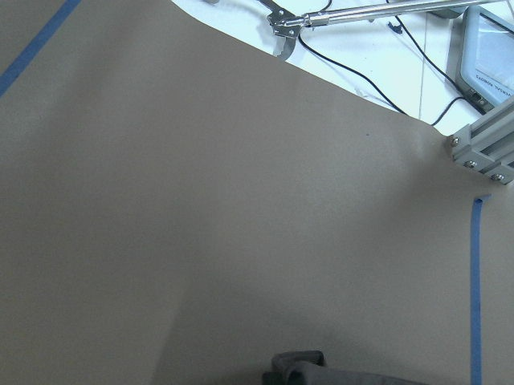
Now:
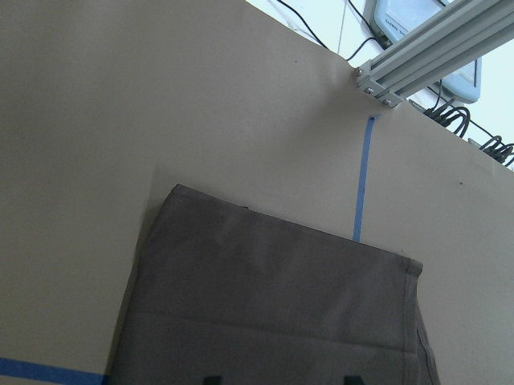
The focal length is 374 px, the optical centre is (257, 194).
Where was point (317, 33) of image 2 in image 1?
[392, 98]
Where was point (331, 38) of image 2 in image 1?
[409, 102]
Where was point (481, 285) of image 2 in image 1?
out of view
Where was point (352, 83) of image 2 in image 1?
[445, 156]
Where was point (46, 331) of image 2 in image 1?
out of view
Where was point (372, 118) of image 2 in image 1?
[479, 200]
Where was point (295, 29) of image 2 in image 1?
[366, 95]
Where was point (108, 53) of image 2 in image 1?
[125, 144]
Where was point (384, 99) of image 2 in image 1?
[493, 174]
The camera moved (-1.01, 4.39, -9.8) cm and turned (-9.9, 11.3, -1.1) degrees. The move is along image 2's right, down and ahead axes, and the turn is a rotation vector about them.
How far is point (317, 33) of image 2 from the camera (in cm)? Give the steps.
Same point in image 1: (392, 98)
Lens distortion: small
Without the rotation = (392, 98) rotated by (9.9, -11.3, 1.1) degrees = (321, 34)
Shift in x = 321 − 317 = 4 px, too small to triangulate
Depth ≈ 63.3 cm
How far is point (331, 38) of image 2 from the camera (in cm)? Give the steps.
Same point in image 1: (409, 102)
Lens distortion: small
Without the rotation = (409, 102) rotated by (9.9, -11.3, 1.1) degrees = (337, 40)
Shift in x = 337 − 331 = 6 px, too small to triangulate
Depth ≈ 64.7 cm
